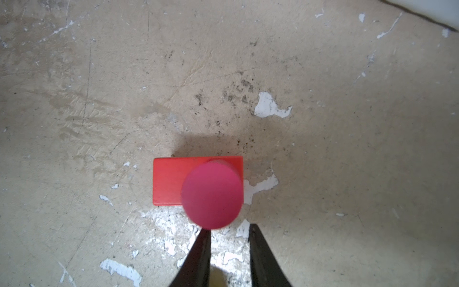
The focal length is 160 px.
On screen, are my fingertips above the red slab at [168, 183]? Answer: No
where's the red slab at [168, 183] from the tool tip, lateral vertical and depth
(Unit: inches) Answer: Left by 1.5 in; up by 0.7 in; forward by 0.9 in
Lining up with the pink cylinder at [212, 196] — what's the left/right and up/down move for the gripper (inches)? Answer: Left by 0.3 in; up by 1.3 in
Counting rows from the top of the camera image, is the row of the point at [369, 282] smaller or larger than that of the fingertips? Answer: Larger
